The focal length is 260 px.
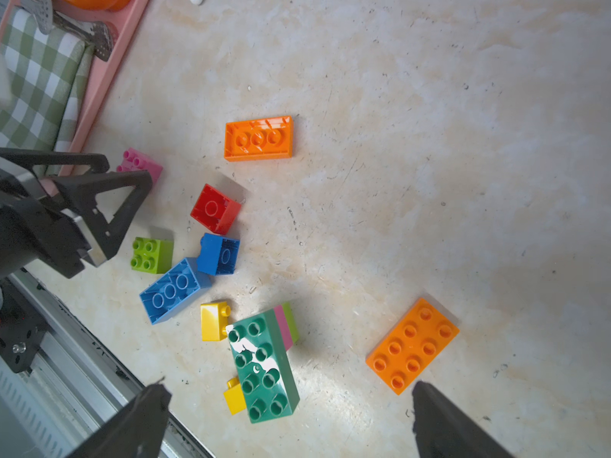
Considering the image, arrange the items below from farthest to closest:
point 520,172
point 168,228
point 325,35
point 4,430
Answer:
1. point 4,430
2. point 168,228
3. point 325,35
4. point 520,172

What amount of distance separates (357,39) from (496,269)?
8.02 inches

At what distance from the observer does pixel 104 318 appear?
0.894ft

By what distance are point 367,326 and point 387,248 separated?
6.1 cm

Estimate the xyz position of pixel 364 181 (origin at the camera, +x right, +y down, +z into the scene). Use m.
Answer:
(0.048, -0.035, 0.217)

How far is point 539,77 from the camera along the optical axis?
7.70 inches

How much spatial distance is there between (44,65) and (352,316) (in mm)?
448

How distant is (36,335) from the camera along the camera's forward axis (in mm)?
279

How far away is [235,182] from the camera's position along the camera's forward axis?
247 mm

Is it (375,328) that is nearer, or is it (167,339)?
(375,328)

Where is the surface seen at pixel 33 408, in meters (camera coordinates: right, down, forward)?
(-0.329, 0.202, 0.278)

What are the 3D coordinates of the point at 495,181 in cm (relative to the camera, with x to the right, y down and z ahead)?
(13.5, -3.1, 19.5)

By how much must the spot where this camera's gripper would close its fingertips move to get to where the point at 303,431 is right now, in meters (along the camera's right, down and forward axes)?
(0.003, 0.104, 0.117)

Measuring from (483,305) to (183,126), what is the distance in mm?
307

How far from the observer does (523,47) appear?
20.0 centimetres

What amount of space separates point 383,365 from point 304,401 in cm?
7.5

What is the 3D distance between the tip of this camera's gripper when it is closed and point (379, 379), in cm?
13.6

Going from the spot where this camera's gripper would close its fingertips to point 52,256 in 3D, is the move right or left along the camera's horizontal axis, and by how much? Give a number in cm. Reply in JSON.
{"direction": "left", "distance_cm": 17.6}

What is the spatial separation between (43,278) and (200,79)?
0.300m

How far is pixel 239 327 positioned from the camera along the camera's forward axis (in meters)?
0.170

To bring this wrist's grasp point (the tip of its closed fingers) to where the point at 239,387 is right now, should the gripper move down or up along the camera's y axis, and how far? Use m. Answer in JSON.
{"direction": "down", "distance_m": 0.071}

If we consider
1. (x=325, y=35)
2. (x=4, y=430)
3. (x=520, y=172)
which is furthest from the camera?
(x=4, y=430)

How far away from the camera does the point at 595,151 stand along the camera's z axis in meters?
0.183

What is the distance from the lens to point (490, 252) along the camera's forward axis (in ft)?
0.628

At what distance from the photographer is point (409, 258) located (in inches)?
8.00

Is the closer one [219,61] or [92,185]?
[92,185]

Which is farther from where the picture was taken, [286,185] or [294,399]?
[286,185]
